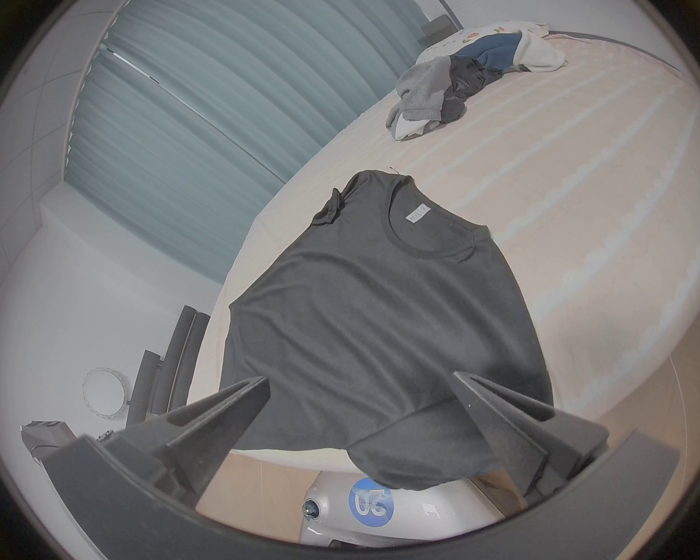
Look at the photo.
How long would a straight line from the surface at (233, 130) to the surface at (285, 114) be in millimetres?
427 mm
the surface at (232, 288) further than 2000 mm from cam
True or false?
False
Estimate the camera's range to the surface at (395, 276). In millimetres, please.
225 mm
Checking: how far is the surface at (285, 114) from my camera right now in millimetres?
1140 mm
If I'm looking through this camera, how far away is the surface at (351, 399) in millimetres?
186 mm
